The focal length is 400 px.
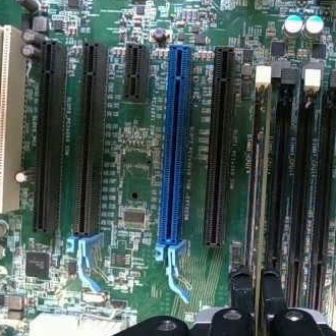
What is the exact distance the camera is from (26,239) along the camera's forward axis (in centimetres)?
20.8

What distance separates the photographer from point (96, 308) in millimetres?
202

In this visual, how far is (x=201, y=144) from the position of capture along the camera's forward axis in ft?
0.621

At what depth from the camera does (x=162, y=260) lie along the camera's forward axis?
0.178 metres

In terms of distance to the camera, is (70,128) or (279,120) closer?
(279,120)

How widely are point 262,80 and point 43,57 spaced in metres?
0.103

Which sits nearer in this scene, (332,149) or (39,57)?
(332,149)

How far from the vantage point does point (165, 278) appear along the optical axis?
19.4 cm

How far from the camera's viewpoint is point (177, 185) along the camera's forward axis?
0.184 meters

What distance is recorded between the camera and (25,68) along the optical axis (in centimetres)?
20.4

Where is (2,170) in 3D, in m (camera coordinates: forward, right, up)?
(0.194, -0.075, -0.001)

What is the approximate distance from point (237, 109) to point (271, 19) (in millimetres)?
44

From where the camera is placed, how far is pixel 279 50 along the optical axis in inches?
7.12

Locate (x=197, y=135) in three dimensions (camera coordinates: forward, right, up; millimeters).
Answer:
(190, 14, 16)

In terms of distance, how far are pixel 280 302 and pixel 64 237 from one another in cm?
11.7

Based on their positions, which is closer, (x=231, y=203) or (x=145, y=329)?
(x=145, y=329)

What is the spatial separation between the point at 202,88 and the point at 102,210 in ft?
0.250
